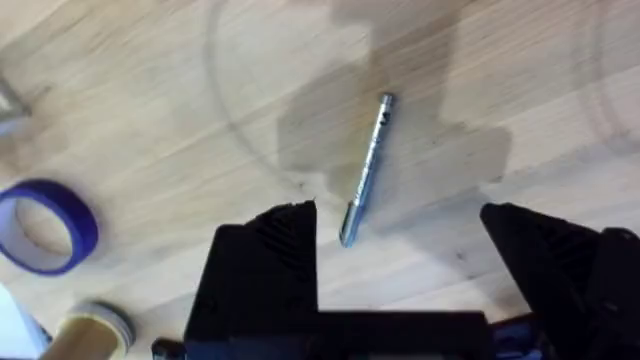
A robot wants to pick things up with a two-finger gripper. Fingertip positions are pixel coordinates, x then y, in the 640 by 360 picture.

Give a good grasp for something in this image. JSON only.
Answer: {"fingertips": [[348, 169], [385, 179]]}

